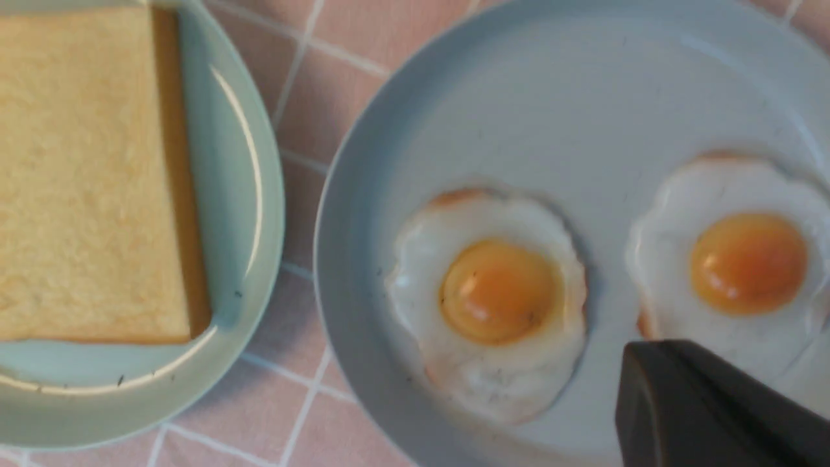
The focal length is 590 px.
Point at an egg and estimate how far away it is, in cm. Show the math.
Pixel: (500, 291)
Edges: (440, 196), (550, 404)
Span in the image = sqrt((550 - 440)^2 + (404 - 196)^2) = 235 px
Real span: about 8.7 cm
Depth = focal length * real span / span in the image = 590 * 8.7 / 235 = 21.8 cm
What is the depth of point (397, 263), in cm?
21.4
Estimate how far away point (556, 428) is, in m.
0.220
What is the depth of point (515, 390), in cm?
21.9
